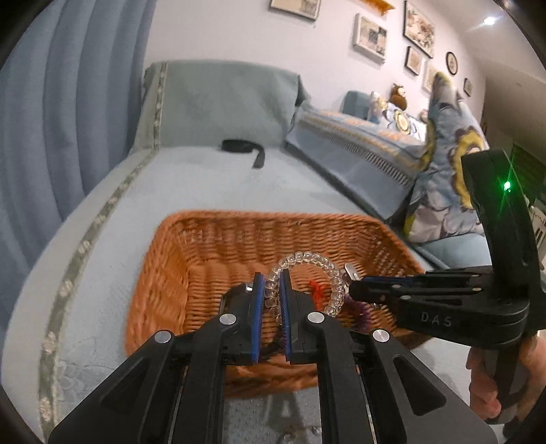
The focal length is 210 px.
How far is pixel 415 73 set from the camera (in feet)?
3.61

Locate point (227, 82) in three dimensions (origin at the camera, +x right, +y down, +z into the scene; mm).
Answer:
(-211, -679, 807)

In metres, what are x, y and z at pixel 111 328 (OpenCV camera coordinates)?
(-0.166, 0.105, 0.149)

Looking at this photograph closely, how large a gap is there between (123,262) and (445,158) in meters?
0.58

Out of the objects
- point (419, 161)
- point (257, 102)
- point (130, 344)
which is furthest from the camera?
point (257, 102)

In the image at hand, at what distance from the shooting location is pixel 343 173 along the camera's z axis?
2.031 feet

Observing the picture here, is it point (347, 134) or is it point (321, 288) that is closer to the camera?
point (321, 288)

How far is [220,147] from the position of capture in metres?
0.89

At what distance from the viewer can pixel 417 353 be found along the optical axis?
17.0cm

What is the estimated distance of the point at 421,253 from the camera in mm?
368

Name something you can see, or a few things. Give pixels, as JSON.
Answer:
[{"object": "clear coiled bracelet", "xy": [309, 270]}]

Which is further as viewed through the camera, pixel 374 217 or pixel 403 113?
pixel 403 113

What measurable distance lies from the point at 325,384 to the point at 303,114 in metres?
1.08

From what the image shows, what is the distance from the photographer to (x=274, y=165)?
0.69 meters

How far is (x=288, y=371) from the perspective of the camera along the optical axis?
0.11 metres

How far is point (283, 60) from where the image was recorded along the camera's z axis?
0.93 meters

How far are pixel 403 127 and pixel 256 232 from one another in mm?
1292

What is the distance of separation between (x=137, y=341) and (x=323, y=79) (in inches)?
56.35
